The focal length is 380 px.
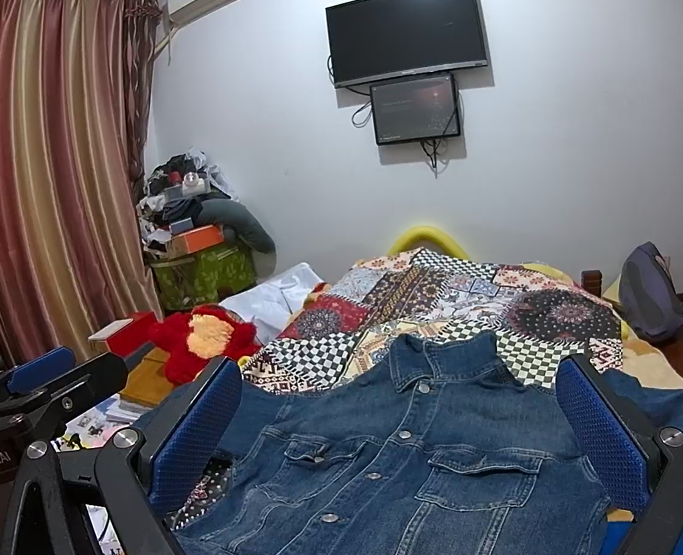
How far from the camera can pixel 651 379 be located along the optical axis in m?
0.416

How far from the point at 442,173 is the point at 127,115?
6.355ft

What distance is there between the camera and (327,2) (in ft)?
5.067

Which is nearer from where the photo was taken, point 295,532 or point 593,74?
point 295,532

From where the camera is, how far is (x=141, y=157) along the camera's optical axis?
212.0cm

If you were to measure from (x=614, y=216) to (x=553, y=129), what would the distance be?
0.522 meters

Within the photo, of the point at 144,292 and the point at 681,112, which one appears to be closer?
the point at 681,112

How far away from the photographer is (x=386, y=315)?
0.910 m

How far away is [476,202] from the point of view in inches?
65.47

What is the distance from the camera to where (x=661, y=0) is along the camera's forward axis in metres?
0.904

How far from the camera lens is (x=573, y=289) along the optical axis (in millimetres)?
819

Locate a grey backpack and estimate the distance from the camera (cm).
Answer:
(650, 292), 123.7 cm

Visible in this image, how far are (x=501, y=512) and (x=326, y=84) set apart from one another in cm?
188.4

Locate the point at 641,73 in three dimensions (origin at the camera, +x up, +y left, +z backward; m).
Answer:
(0.938, -1.366, -1.118)

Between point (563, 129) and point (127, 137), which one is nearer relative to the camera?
point (563, 129)

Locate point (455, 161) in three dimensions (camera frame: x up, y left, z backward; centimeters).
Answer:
(54.3, -52.7, -163.0)

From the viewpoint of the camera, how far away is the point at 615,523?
236 mm

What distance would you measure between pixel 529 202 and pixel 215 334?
1.451 meters
